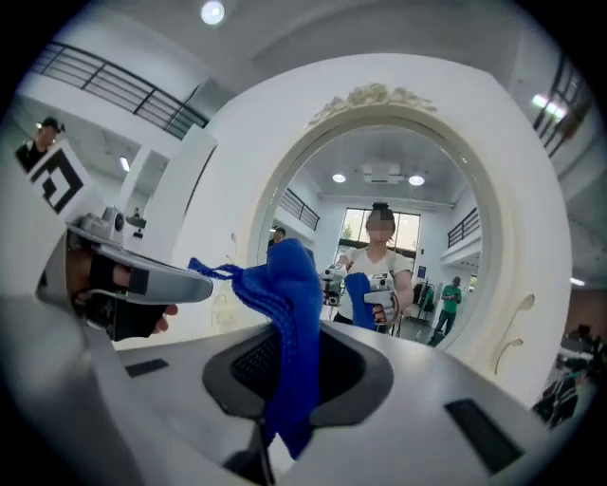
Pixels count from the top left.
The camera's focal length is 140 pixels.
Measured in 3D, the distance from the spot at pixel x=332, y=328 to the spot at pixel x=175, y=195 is 120.0 cm.
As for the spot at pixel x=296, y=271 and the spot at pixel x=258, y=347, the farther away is the spot at pixel x=296, y=271.
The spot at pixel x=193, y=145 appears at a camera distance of 74.9 cm.
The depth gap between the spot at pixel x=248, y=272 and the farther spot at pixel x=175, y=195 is 65.7 cm.
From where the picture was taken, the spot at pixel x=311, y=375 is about 6.8 cm away.
